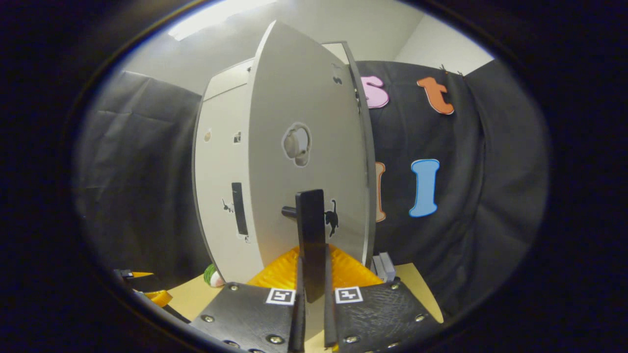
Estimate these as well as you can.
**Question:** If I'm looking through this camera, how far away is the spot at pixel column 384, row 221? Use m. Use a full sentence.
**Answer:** In camera coordinates, the spot at pixel column 384, row 221 has a depth of 0.601 m.

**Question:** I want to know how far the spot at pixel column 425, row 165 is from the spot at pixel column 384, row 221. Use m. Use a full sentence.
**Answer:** Taking depth into account, the spot at pixel column 425, row 165 and the spot at pixel column 384, row 221 are 0.315 m apart.

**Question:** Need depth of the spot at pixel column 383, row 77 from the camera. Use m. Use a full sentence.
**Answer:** In this image, the depth of the spot at pixel column 383, row 77 is roughly 0.535 m.

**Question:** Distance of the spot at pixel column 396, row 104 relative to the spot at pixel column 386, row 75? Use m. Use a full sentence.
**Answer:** Between the spot at pixel column 386, row 75 and the spot at pixel column 396, row 104, the distance is 0.194 m.

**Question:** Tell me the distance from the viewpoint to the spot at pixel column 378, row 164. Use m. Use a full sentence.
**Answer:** Relative to the camera, the spot at pixel column 378, row 164 sits at a depth of 0.582 m.

